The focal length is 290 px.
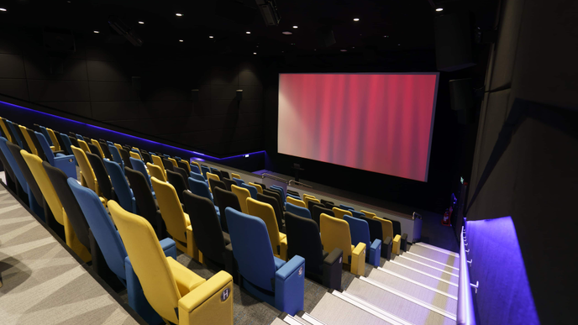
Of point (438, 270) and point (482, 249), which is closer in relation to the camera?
point (482, 249)

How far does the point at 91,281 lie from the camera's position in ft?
5.49

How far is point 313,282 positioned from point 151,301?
4.84 feet

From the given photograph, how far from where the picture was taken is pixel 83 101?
7918 millimetres

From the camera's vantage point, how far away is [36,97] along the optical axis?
7262 mm

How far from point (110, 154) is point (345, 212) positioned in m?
4.47

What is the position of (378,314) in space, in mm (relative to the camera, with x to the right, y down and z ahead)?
(663, 1126, 2135)

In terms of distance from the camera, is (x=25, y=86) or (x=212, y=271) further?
(x=25, y=86)

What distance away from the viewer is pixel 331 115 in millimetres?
10078

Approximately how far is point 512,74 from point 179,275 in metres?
2.78

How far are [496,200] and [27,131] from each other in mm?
5999

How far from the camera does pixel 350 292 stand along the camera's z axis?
2.74 metres

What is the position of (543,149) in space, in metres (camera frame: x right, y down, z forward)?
(1.10, -0.05, 1.25)

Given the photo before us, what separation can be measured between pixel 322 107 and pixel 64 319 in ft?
31.3

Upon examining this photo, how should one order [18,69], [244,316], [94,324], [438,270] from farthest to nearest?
1. [18,69]
2. [438,270]
3. [244,316]
4. [94,324]

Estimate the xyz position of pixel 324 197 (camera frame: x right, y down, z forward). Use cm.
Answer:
(83, 82, 671)

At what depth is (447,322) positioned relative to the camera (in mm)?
2420

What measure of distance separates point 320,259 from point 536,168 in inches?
62.8

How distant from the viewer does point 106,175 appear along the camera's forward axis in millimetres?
2945

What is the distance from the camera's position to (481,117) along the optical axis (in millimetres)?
4691

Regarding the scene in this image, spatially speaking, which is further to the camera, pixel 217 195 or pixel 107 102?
pixel 107 102

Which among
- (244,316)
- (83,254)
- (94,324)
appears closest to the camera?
(94,324)

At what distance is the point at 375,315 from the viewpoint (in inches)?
83.5
